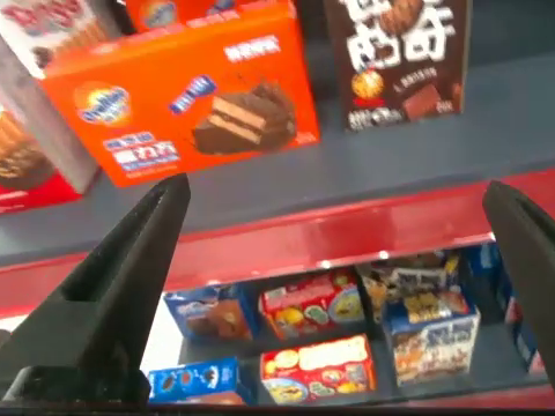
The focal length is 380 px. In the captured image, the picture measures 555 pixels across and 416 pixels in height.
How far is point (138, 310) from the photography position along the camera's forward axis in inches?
3.61

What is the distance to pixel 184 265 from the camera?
0.26m

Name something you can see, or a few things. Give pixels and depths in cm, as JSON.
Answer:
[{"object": "red price rail", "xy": [341, 237], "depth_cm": 24.1}]

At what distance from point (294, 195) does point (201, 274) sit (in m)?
0.09

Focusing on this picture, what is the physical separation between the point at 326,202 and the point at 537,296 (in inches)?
6.14

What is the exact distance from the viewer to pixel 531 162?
21.9 centimetres

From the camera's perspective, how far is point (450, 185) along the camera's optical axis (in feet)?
0.75

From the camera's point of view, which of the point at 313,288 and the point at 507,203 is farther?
the point at 313,288

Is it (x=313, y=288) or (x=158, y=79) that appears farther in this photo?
(x=313, y=288)

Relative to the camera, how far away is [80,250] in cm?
27.6

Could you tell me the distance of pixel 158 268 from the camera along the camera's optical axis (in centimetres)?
10.5

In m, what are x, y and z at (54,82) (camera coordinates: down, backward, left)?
(-0.080, -0.252, 0.142)

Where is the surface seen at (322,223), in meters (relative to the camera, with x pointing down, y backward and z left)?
(0.010, -0.238, -0.029)

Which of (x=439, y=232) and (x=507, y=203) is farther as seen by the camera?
(x=439, y=232)

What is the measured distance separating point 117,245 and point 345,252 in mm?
173

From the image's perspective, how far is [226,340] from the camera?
2.051ft

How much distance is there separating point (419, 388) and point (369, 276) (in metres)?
0.17

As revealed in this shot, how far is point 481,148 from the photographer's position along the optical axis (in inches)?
9.30
